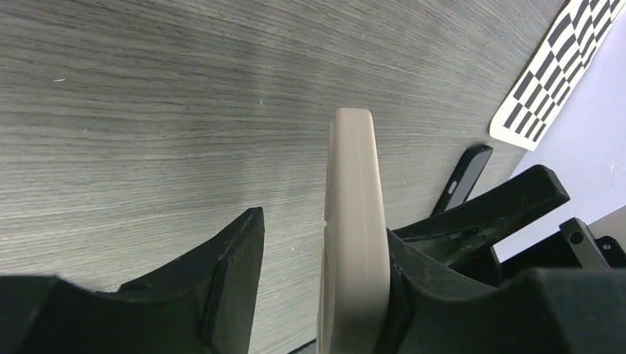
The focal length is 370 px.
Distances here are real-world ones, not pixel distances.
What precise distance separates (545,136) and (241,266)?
79.9 centimetres

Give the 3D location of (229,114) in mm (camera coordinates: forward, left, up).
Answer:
(189, 42, 32)

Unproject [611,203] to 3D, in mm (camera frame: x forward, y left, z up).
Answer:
(667, -541, -48)

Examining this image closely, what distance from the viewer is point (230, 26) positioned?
16.2 cm

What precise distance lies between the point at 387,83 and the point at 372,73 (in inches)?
0.92

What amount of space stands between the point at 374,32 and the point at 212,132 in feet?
0.389

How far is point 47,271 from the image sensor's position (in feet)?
0.552

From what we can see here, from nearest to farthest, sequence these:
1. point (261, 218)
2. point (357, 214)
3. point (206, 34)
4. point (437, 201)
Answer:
point (357, 214), point (261, 218), point (206, 34), point (437, 201)

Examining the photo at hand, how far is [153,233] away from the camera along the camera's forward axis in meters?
0.198

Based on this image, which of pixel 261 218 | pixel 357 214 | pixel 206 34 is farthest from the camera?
pixel 206 34

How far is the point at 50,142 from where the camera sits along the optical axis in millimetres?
139

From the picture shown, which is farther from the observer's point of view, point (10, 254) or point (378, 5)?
point (378, 5)

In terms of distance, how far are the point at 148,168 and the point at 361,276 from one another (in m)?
0.130

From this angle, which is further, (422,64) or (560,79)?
(560,79)

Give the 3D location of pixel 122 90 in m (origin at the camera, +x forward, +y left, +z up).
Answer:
(0.146, 0.076, 0.035)

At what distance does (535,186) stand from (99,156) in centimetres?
20.1

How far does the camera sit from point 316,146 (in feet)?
0.832

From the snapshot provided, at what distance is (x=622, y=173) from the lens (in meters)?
0.655

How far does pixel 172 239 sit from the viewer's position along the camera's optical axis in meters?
0.210

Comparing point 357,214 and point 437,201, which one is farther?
point 437,201

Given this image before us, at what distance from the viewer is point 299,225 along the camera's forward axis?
0.294 meters

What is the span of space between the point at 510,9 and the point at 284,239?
29.2 cm

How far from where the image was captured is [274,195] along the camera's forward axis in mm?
252
